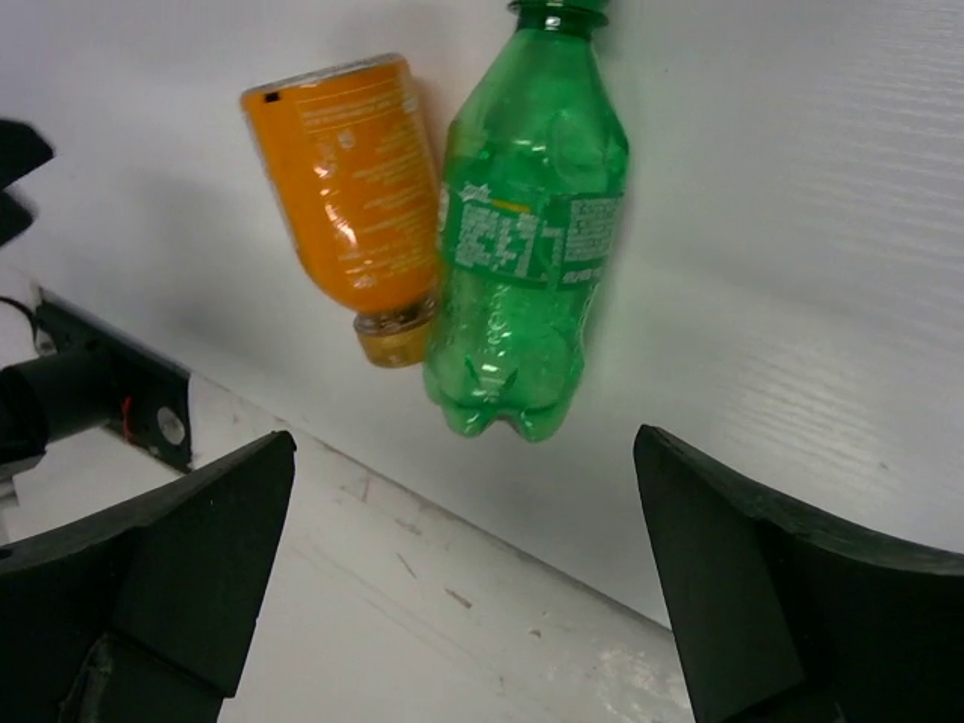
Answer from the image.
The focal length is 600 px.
<question>In standard pixel coordinates, does the orange bottle near (x=339, y=131) have a smaller x-coordinate than the green bottle near (x=536, y=154)? Return JSON.</question>
<answer>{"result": "yes"}</answer>
<question>If a tool must reach the orange bottle near (x=339, y=131) from the side not facing the green bottle near (x=536, y=154), is that right or left, from the camera's view? Return JSON.</question>
<answer>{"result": "left"}</answer>
